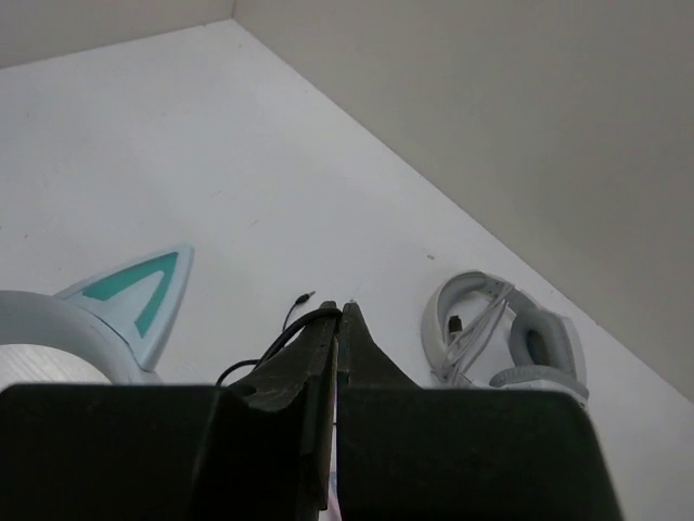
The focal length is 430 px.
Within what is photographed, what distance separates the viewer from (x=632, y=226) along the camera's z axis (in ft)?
1.936

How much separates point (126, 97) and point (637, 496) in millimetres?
870

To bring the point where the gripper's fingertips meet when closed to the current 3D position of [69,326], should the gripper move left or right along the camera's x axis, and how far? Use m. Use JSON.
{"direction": "left", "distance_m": 0.092}

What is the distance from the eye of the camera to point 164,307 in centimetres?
15.3

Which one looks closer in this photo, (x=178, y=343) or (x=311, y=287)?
(x=178, y=343)

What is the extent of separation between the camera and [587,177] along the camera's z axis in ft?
1.933

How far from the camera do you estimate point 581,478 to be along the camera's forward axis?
0.029 m

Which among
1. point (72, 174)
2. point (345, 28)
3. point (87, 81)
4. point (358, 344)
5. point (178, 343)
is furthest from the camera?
point (345, 28)

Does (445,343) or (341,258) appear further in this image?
(341,258)

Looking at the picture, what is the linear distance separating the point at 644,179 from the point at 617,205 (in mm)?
49

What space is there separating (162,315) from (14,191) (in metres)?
0.438

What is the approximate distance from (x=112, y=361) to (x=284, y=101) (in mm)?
651

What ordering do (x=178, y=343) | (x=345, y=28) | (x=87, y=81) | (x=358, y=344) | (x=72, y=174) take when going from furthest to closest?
1. (x=345, y=28)
2. (x=87, y=81)
3. (x=72, y=174)
4. (x=178, y=343)
5. (x=358, y=344)

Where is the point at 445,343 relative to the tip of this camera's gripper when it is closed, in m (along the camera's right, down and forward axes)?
(0.114, 0.086, 0.371)

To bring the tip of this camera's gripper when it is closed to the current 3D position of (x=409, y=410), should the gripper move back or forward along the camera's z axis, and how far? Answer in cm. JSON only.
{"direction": "back", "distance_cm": 11.7}

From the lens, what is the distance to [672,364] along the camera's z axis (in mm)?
671

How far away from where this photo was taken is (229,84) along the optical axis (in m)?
0.685

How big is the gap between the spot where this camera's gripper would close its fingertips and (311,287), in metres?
0.389

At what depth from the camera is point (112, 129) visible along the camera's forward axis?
54.9 cm

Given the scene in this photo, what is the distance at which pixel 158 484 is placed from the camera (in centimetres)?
2.9

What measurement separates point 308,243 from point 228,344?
17.6cm

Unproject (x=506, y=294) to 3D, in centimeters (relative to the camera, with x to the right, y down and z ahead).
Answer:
(21.3, 5.3, 60.3)

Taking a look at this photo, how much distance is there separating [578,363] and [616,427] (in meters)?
0.164

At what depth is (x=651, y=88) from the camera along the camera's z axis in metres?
0.493

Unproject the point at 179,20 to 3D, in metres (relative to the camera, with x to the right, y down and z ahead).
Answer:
(-0.293, -0.393, 0.698)

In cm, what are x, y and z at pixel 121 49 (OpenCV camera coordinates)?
(-35.4, -31.3, 63.4)

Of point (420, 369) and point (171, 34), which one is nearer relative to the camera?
point (420, 369)
